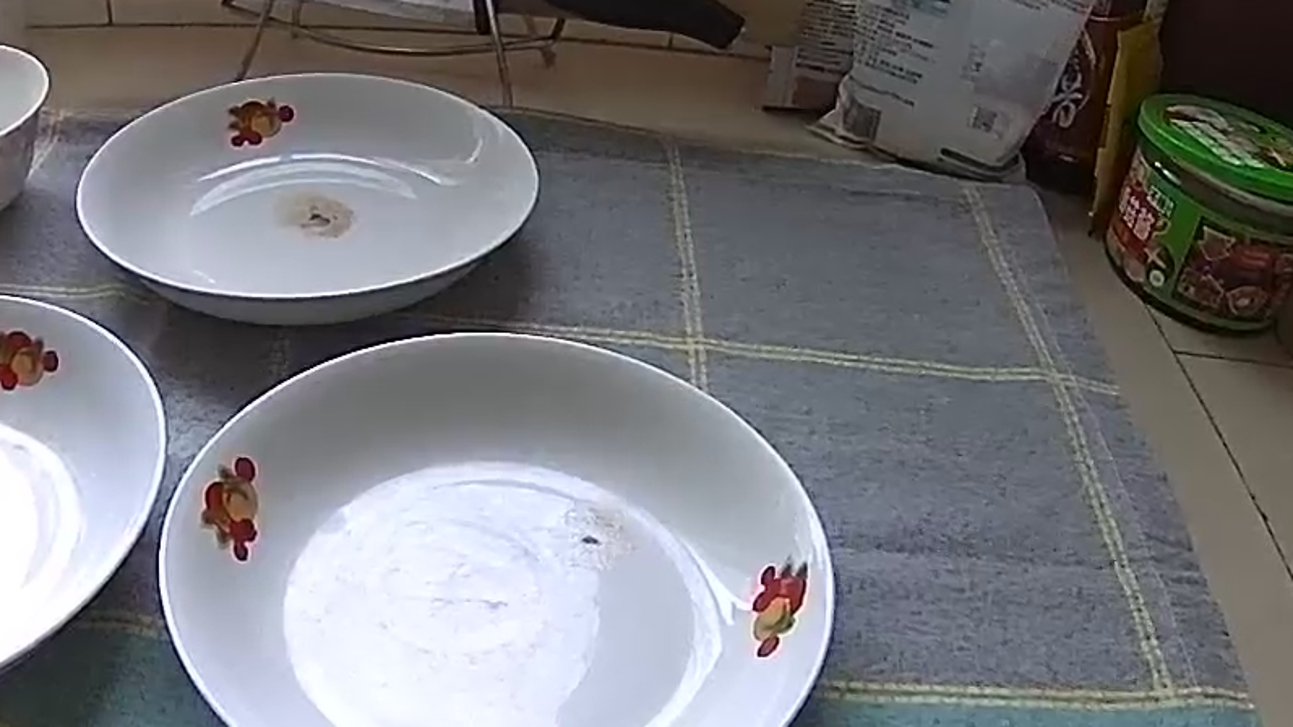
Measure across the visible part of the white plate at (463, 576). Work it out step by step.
Physical size ≈ 17.7 cm
Opposite edges: (161, 588), (833, 588)
Size in the image = 833 − 161 = 672 px
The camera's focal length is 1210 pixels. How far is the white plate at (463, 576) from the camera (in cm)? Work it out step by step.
Depth = focal length × physical size / size in the image = 1210 × 17.7 / 672 = 31.9 cm
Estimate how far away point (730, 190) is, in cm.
52.8
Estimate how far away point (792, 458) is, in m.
0.40
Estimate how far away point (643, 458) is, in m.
0.37
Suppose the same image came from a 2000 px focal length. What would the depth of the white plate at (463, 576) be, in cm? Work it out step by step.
Depth = focal length × physical size / size in the image = 2000 × 17.7 / 672 = 52.7 cm
